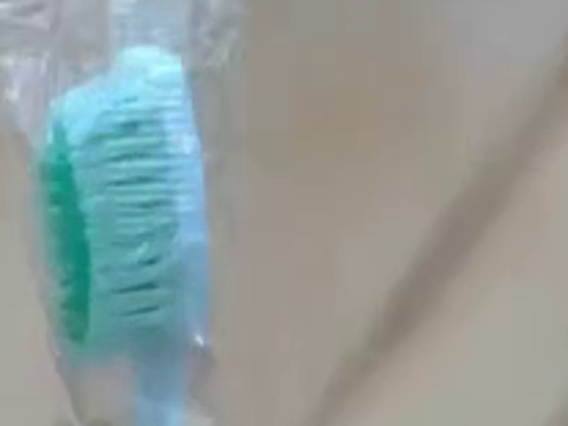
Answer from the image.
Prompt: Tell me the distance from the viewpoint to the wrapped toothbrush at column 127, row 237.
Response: 10.9 centimeters

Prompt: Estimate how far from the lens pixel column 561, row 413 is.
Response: 22.4 centimeters

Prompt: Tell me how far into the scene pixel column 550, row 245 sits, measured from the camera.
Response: 23.6 centimeters

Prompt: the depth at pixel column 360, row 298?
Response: 22.2 centimeters

